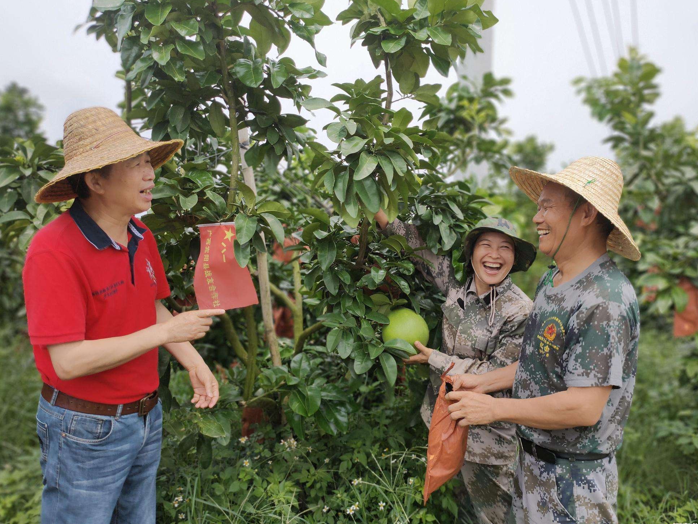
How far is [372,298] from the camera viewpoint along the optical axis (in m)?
2.15

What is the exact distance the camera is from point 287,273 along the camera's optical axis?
10.5 ft

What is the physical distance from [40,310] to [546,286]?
5.23 ft

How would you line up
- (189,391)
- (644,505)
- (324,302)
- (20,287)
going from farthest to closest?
(20,287), (189,391), (644,505), (324,302)

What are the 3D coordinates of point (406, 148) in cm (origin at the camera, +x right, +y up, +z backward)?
(21, 41, -183)

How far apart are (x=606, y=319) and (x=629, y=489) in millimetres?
2048

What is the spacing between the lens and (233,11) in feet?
6.34

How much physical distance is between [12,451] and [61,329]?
3333mm

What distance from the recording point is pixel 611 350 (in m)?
1.44

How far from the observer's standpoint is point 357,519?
226 cm

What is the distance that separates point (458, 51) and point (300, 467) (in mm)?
1987

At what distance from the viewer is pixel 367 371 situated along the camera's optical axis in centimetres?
248

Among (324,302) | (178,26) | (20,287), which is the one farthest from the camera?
(20,287)

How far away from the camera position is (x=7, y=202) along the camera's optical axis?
7.85 ft

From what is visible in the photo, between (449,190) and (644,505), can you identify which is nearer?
(449,190)

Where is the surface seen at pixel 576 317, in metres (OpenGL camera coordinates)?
(0.69, -0.17, -1.52)

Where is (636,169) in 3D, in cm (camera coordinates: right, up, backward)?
(256, 82, -445)

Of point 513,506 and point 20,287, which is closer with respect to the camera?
point 513,506

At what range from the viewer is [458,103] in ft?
12.7

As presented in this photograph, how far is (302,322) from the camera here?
2798 mm

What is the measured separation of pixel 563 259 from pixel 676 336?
8.30 feet

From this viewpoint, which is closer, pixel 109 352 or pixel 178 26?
pixel 109 352

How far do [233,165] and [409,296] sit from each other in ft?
3.01
